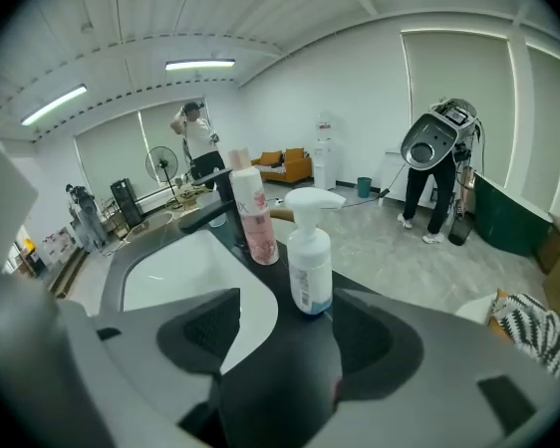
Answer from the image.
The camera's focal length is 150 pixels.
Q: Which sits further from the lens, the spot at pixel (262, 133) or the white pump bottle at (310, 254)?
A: The spot at pixel (262, 133)
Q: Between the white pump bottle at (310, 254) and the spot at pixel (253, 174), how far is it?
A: Roughly 0.14 meters
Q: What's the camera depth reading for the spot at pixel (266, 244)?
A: Roughly 0.26 meters
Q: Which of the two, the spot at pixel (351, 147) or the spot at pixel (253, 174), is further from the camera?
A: The spot at pixel (351, 147)
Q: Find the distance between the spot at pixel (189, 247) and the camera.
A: Roughly 0.45 meters
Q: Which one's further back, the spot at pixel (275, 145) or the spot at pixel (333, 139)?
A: The spot at pixel (275, 145)
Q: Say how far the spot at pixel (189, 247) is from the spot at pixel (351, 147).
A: Roughly 2.62 meters
